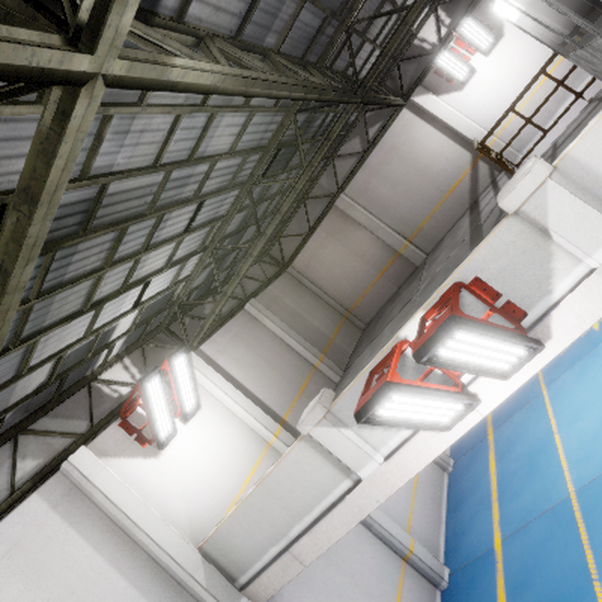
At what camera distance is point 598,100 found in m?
10.7

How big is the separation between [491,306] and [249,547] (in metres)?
5.85

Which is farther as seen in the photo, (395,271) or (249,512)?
(395,271)

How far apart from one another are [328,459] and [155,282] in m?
5.16

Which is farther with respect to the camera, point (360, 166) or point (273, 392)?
point (360, 166)

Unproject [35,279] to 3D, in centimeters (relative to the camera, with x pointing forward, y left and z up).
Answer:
(580, 336, 29)

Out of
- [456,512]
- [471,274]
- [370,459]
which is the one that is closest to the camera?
[471,274]

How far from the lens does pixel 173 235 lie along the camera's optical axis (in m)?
9.02

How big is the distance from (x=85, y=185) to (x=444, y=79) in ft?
45.1

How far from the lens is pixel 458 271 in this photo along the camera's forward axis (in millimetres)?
5745

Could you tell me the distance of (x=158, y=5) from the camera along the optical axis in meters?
4.30

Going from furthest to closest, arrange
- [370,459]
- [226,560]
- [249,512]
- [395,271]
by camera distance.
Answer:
1. [395,271]
2. [226,560]
3. [249,512]
4. [370,459]

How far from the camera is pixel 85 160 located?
498 centimetres

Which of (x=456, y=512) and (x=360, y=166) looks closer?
(x=456, y=512)

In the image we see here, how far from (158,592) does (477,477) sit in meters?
9.05

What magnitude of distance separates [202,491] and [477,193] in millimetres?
12591

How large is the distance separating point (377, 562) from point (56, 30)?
1191 centimetres

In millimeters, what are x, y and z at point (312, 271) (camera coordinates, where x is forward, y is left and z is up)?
(19223, -376, 1258)

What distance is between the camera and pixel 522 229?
5.38 meters

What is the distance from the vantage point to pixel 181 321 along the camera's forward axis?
1251 centimetres

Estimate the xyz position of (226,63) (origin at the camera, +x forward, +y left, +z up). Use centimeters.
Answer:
(440, 72, 229)

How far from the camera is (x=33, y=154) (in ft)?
9.16

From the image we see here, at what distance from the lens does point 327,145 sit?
31.9ft
